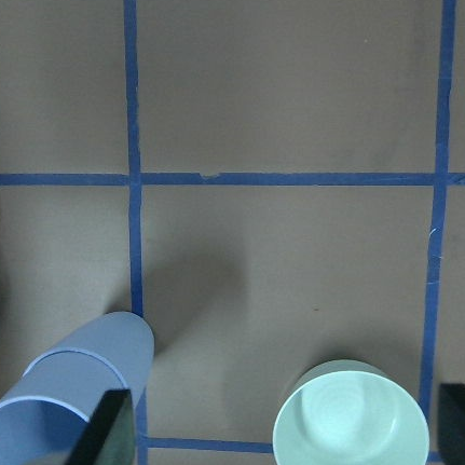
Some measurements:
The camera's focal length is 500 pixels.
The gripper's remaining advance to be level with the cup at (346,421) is 25.6 cm.
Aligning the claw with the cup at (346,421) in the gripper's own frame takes 7.4 cm to the right and 14.2 cm down.
